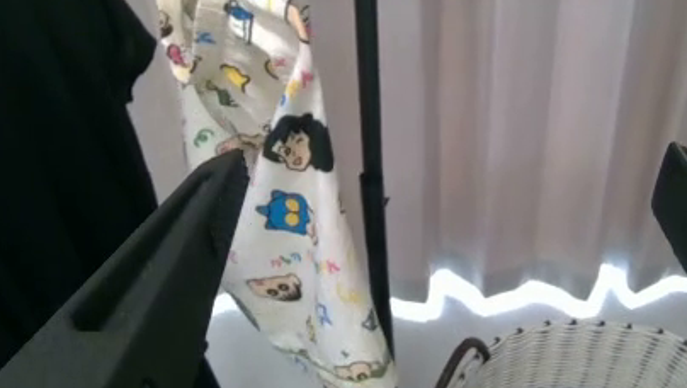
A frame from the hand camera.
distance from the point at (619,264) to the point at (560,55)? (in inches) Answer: roughly 20.9 in
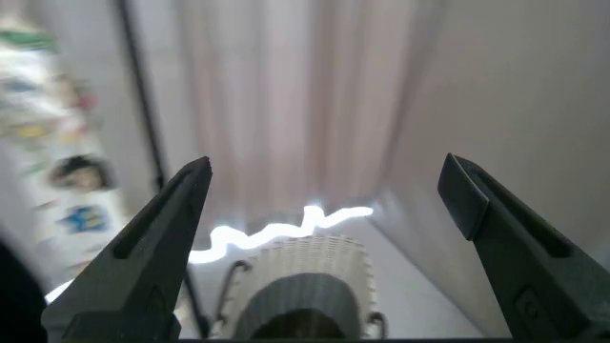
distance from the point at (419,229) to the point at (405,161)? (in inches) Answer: roughly 9.9 in
